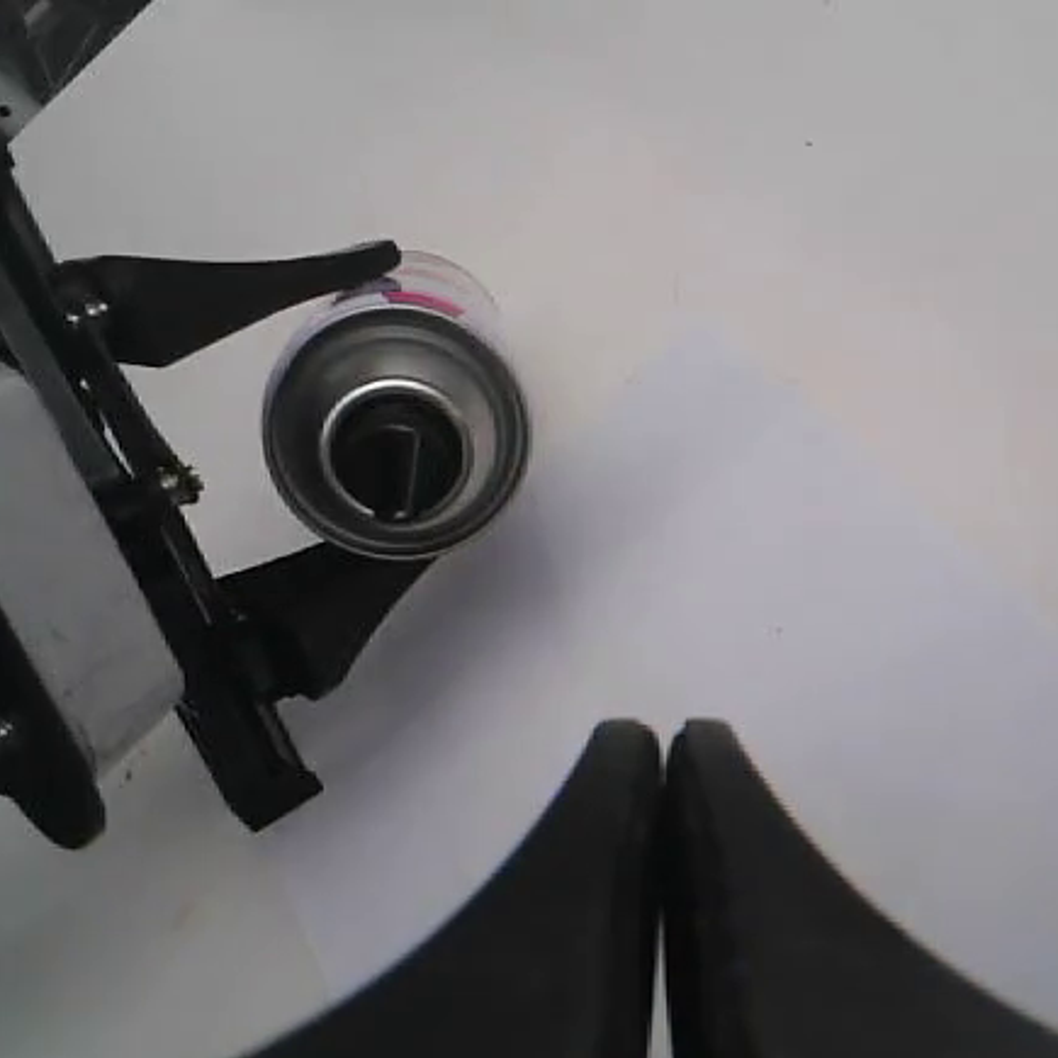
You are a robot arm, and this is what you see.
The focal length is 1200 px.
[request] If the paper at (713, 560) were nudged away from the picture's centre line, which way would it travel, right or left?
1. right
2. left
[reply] 1.
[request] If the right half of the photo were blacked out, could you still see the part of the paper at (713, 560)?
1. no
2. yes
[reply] 1.
